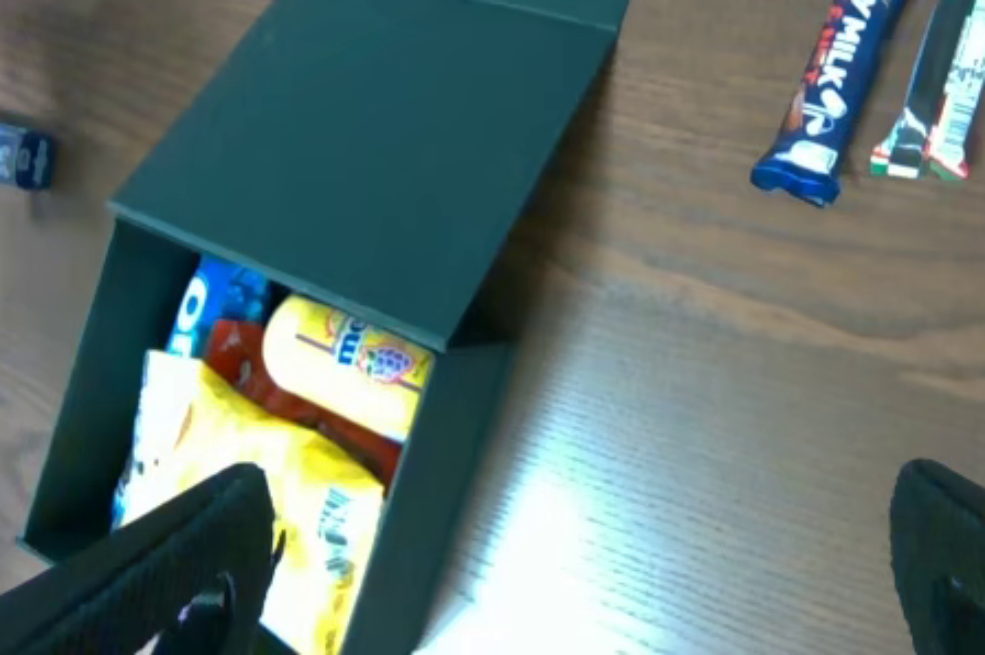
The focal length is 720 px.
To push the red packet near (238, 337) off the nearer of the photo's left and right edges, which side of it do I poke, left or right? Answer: right
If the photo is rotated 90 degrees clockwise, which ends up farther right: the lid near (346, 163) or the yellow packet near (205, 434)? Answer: the lid
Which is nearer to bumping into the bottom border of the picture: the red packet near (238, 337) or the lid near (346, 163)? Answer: the red packet
